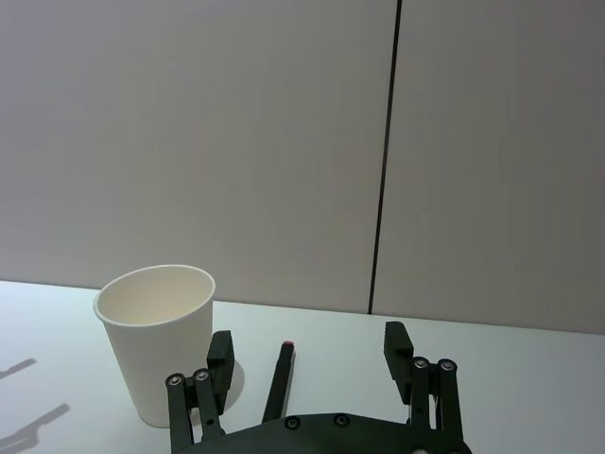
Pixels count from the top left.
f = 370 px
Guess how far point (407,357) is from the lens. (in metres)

About 0.147 m

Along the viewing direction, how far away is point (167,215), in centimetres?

About 44.9 cm

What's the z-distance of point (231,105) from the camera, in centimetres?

About 38.7 cm

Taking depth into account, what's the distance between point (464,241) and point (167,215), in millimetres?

About 344 mm

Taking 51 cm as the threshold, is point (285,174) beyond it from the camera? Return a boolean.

False

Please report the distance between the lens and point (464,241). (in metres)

About 0.407 m

